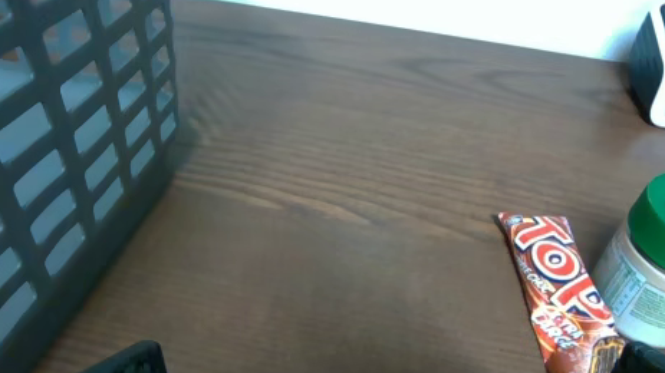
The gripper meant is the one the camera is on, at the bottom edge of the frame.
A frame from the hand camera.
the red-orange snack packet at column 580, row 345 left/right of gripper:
Right.
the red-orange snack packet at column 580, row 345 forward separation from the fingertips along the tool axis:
116 millimeters.
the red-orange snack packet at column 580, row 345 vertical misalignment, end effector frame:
103 millimeters down.
